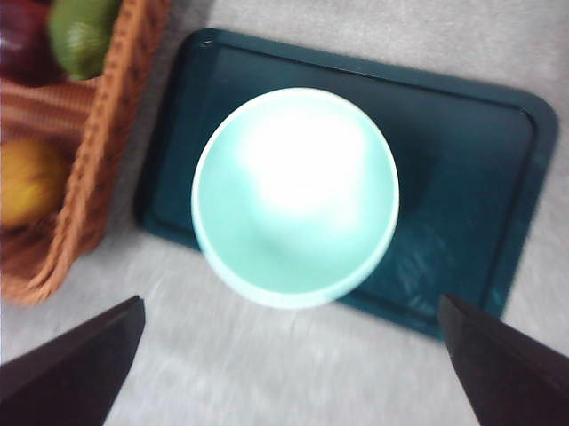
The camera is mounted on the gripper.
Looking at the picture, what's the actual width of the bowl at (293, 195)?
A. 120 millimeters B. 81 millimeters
A. 120 millimeters
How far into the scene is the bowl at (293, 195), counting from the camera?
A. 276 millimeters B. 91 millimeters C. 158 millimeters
A. 276 millimeters
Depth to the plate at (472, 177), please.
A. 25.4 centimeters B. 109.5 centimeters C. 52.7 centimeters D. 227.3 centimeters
A. 25.4 centimeters
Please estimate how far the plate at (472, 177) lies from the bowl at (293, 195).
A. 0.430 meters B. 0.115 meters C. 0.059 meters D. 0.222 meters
B. 0.115 meters
